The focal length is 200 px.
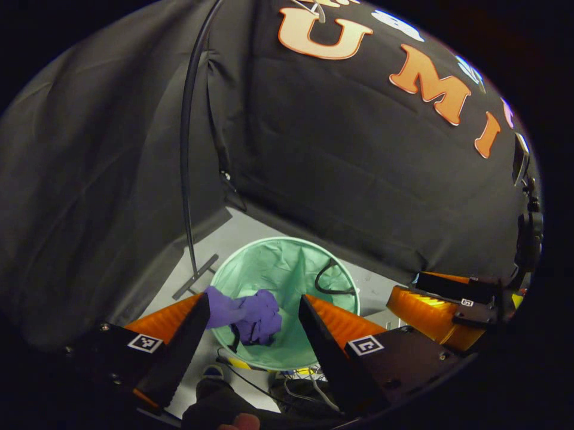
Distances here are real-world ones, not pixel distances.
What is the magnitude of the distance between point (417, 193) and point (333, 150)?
45.9 cm

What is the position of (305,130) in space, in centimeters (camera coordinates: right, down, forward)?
(8.4, -38.2, 69.7)

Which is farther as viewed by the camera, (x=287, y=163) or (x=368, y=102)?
(x=287, y=163)

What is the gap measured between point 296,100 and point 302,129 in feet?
0.461

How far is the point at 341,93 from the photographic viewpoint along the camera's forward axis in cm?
54.7

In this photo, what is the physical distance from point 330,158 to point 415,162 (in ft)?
1.282

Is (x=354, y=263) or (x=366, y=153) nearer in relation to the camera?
(x=366, y=153)

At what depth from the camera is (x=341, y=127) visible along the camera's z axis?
652 mm

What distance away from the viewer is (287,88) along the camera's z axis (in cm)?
57.4

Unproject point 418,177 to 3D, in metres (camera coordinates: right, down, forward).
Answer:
(0.596, -0.185, 0.692)

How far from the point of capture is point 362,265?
1141 mm

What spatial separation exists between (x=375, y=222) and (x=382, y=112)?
0.617 meters

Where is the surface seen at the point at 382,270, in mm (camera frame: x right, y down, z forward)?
(650, 411, 1115)

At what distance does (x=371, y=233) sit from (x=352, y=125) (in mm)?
653

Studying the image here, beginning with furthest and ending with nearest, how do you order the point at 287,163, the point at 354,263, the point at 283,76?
the point at 354,263, the point at 287,163, the point at 283,76

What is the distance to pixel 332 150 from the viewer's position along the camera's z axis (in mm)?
736

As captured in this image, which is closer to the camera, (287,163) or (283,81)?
(283,81)

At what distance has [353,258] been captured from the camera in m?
1.145

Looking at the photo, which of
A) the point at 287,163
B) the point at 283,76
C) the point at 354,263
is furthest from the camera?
the point at 354,263

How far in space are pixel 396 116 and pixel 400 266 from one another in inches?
38.87

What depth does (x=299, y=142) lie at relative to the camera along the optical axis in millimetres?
742

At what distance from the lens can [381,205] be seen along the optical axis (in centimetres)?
86.1

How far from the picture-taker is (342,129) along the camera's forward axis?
25.85 inches
